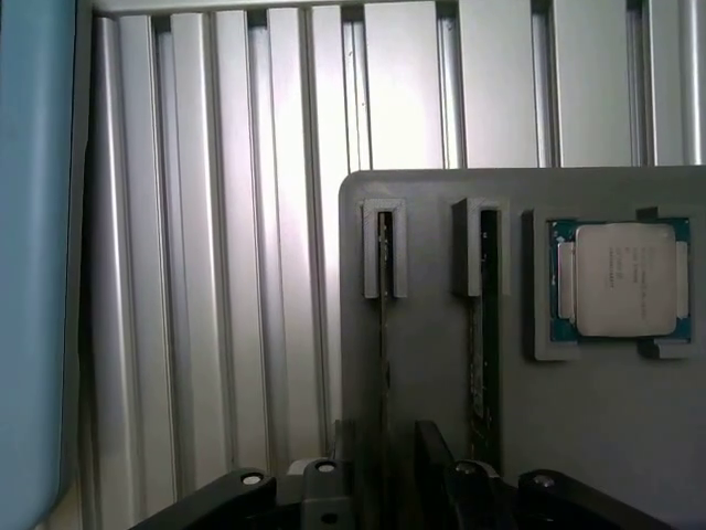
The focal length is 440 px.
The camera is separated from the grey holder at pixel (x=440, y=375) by 17.4 centimetres.
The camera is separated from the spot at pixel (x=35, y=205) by 14.7 centimetres.
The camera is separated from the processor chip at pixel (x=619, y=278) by 16.0 centimetres.
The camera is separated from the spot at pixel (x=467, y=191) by 17.4 centimetres.
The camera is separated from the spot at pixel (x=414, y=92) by 18.1 centimetres.
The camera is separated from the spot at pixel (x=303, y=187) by 18.2 centimetres.
